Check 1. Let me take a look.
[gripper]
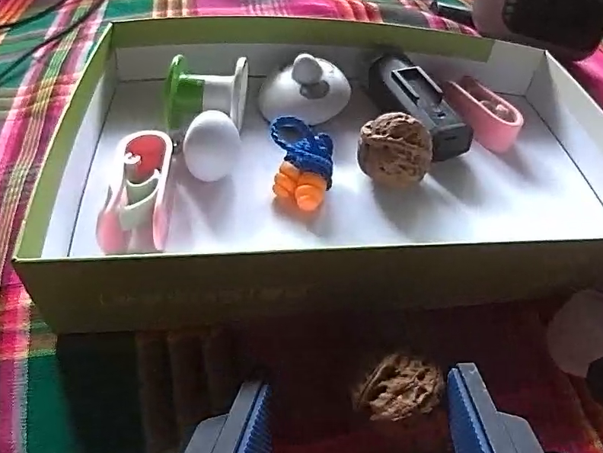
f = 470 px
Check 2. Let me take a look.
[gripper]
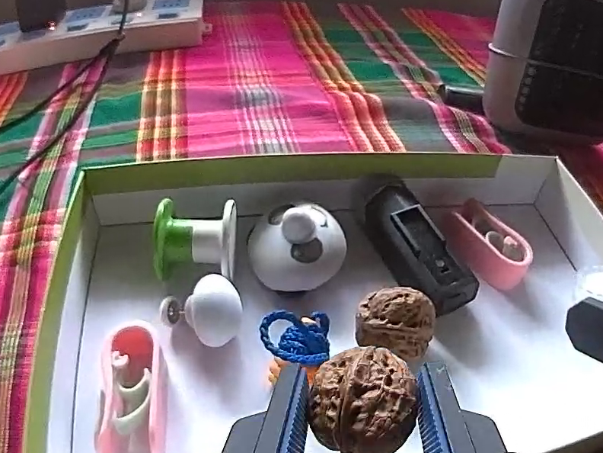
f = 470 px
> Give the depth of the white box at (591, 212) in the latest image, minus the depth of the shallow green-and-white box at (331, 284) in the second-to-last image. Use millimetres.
88
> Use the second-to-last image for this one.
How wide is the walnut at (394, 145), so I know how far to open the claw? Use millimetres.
29
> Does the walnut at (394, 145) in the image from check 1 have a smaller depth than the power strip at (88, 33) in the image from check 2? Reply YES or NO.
YES
